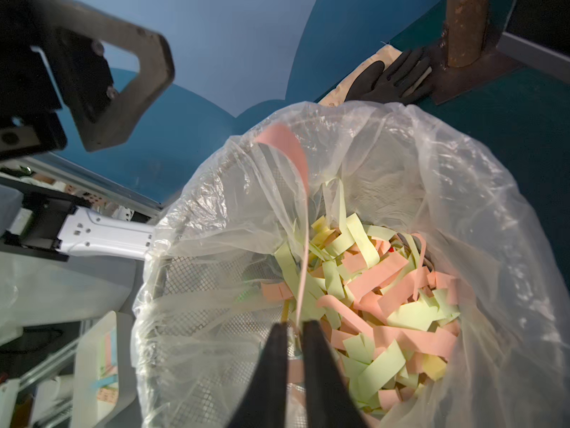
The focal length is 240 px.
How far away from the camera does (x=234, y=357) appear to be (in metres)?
0.22

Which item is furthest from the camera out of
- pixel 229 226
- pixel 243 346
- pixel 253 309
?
pixel 253 309

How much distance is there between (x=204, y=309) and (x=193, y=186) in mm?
100

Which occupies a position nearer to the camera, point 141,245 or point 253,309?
point 253,309

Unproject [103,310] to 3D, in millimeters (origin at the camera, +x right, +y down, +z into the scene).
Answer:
(-440, 217, 603)

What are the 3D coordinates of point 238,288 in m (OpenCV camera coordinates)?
(-0.048, 0.071, 0.257)

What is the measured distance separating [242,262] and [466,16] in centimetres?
46.6

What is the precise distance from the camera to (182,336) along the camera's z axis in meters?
0.19

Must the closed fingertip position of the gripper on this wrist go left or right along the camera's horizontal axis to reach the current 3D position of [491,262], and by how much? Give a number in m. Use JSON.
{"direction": "right", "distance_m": 0.096}

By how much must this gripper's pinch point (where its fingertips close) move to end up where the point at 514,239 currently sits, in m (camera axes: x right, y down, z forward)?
(0.095, -0.035, 0.003)

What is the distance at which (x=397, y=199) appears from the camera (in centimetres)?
22.4

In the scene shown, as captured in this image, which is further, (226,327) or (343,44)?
(343,44)

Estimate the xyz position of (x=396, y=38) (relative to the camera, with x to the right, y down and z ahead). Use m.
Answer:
(0.253, -0.369, 0.514)

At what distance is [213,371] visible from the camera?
198 mm

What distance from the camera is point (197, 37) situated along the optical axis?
17.88 inches

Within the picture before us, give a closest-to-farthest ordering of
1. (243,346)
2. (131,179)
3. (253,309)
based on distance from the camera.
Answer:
(243,346), (253,309), (131,179)

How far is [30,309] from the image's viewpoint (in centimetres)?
48.7

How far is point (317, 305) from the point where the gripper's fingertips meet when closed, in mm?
211

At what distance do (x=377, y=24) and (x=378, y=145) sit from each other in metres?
0.52

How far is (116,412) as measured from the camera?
52.5 centimetres

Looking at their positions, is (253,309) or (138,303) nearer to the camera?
(138,303)

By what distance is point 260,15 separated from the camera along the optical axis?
0.45 meters

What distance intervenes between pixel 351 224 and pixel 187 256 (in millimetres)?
199

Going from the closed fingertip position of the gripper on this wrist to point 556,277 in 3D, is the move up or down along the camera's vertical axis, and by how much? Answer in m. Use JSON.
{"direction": "up", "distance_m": 0.022}

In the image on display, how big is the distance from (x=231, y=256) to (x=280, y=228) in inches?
2.29

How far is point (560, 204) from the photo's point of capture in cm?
29.8

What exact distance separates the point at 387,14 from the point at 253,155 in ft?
1.76
